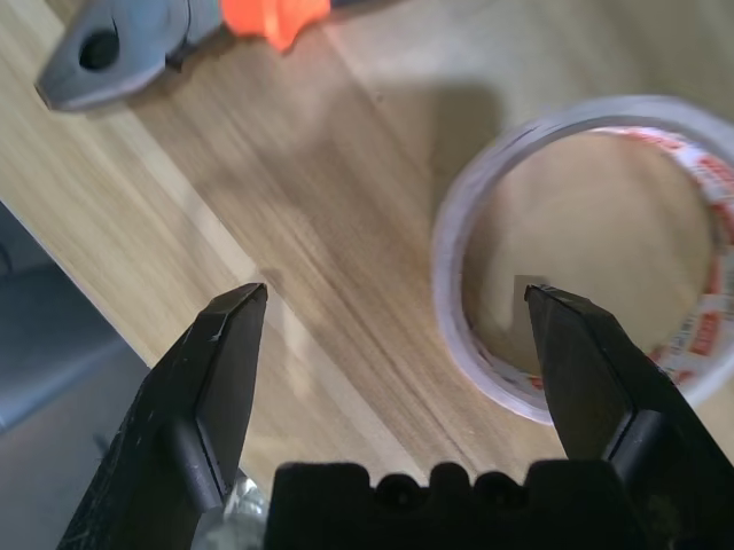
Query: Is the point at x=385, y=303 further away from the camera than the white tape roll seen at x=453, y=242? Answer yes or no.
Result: yes
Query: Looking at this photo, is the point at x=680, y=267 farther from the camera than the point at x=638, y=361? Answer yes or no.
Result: yes
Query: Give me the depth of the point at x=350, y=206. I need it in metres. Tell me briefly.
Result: 0.133 metres from the camera.
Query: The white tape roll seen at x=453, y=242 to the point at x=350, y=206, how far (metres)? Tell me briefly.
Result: Roughly 0.033 metres.
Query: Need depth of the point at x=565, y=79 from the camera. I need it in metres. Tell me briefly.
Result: Somewhere near 0.119 metres.
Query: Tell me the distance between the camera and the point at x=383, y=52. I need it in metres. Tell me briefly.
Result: 0.122 metres.
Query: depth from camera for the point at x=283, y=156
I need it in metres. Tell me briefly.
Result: 0.131 metres from the camera.
